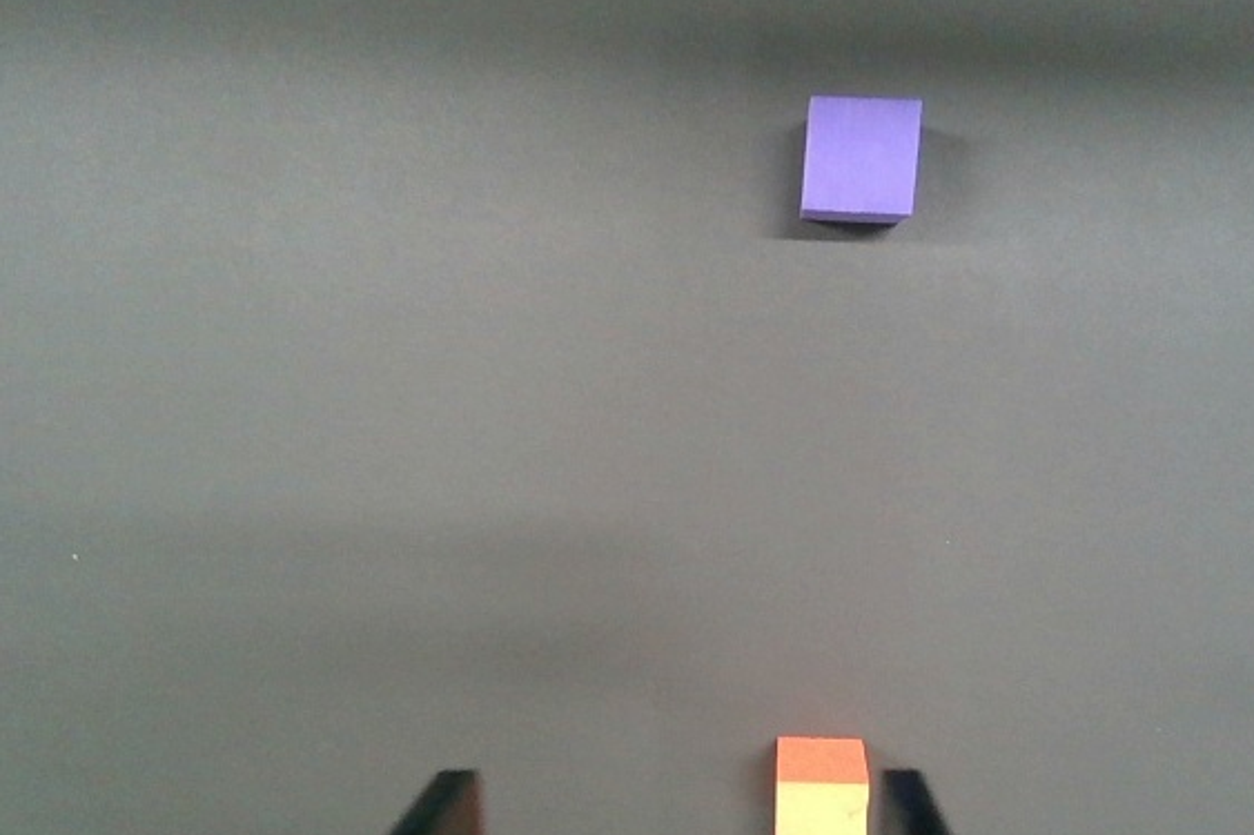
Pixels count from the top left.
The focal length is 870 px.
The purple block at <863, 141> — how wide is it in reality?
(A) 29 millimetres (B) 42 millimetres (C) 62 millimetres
(C)
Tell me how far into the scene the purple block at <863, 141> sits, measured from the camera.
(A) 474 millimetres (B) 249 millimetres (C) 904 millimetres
(A)
